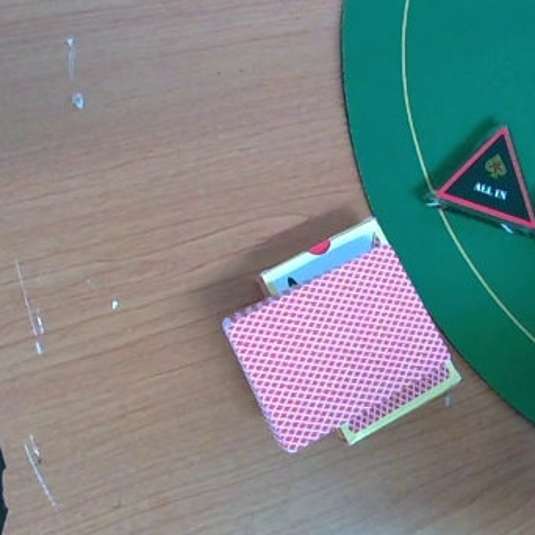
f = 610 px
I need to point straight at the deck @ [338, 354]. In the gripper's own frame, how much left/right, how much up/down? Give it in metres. right 0.024m; down 0.090m
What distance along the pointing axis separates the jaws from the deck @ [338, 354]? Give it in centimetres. ~16.3cm
